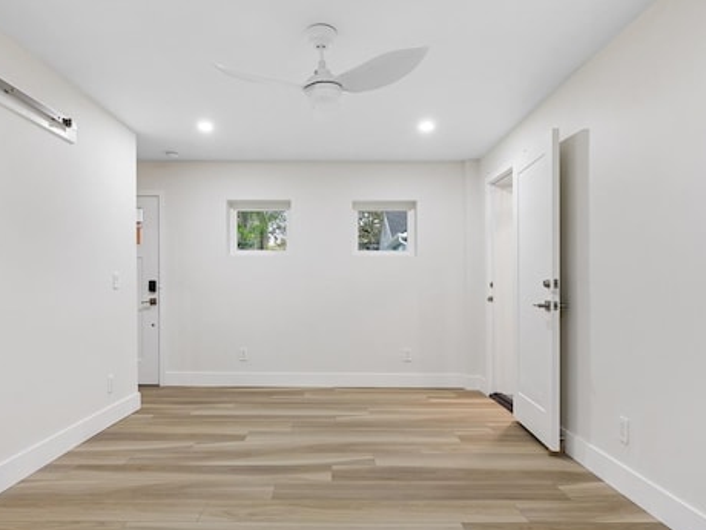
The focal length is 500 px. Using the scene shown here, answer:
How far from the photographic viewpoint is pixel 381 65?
2.31 metres

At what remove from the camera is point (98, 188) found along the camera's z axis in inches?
139

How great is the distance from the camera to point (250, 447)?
311cm

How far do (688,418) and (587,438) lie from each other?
2.86 ft

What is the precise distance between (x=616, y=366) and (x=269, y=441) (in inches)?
83.4

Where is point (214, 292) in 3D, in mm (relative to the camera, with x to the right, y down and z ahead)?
(-1411, 286, 5061)

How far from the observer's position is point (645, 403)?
2.28 metres

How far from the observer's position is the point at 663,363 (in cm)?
216

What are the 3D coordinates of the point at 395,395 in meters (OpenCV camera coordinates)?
(0.40, 1.23, 4.65)

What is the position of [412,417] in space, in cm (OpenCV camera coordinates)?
(46, 120, 388)

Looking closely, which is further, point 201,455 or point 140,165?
point 140,165

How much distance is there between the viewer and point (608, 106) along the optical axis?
2667mm

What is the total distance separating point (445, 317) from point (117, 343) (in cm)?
303

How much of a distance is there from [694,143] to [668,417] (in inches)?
44.7

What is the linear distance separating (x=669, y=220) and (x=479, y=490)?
1525mm

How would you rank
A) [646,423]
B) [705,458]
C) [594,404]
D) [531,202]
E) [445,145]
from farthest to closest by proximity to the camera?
1. [445,145]
2. [531,202]
3. [594,404]
4. [646,423]
5. [705,458]

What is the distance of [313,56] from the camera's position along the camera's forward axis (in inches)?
108

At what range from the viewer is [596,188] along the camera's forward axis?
2.75 m

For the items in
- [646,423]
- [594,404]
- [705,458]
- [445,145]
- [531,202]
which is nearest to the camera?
[705,458]

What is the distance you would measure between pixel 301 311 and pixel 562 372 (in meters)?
2.70

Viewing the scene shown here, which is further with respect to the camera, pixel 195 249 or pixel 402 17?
pixel 195 249

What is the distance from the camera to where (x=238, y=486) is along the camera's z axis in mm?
2491

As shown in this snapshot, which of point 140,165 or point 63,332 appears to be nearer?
point 63,332
